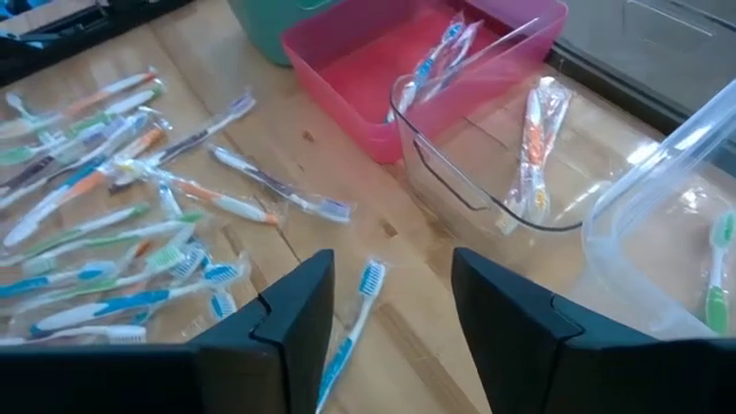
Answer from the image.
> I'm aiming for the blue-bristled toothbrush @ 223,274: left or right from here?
Hmm, left.
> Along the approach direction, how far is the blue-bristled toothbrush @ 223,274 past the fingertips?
About 166mm, forward only.
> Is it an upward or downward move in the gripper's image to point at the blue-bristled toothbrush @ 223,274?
Shift down.
